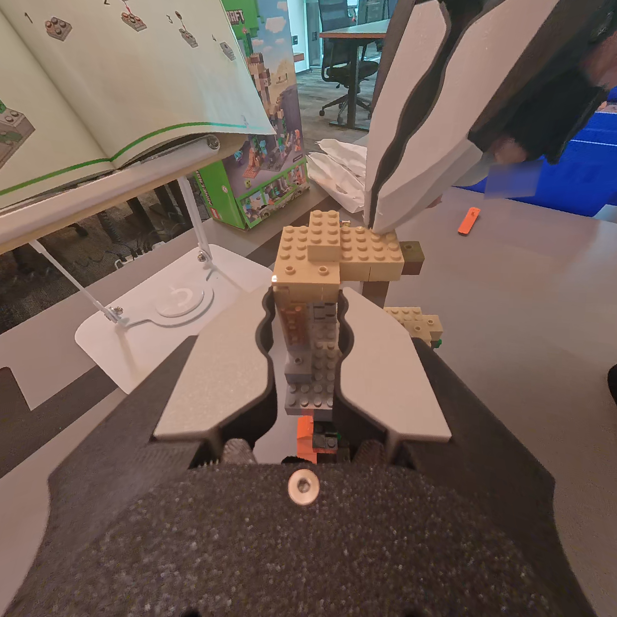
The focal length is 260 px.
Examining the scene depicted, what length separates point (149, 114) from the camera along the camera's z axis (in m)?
0.193

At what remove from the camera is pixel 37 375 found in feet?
0.956

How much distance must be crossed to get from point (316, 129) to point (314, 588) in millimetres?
3715

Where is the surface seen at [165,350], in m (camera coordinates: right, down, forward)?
(-0.166, 0.048, 0.299)

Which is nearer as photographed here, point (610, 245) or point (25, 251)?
point (610, 245)

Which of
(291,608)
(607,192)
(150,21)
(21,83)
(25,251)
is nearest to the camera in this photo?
(291,608)

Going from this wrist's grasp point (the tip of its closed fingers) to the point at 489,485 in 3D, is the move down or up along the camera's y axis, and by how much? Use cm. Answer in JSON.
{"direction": "down", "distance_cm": 4.6}

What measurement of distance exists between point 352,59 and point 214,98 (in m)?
3.360

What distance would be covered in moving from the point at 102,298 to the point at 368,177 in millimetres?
403

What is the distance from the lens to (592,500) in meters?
0.193

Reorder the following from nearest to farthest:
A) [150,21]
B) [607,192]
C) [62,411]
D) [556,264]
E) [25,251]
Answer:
[150,21] → [62,411] → [556,264] → [607,192] → [25,251]

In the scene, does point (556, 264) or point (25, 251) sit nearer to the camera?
point (556, 264)

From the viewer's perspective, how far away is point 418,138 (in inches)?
4.41

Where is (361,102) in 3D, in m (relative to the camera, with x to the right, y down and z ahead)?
(0.647, -2.528, 3.169)

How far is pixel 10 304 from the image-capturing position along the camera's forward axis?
4.600 ft

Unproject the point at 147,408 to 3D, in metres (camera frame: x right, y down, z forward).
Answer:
(-0.042, 0.026, 0.067)

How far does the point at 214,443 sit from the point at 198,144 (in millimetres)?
271

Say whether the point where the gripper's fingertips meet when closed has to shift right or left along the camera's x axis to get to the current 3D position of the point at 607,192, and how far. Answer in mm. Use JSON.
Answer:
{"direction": "right", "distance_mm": 451}

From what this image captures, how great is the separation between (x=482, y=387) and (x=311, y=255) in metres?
0.234

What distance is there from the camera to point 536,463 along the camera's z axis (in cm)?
20.5

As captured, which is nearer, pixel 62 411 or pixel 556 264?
pixel 62 411

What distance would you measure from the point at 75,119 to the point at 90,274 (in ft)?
5.651

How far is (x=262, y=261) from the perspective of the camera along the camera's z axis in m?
0.400

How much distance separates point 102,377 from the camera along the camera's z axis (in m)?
0.286

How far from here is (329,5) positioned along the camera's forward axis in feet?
8.961

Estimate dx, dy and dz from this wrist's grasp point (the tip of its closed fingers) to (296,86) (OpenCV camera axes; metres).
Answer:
(-0.019, -0.355, 0.282)

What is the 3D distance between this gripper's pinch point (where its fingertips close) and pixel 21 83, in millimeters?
232
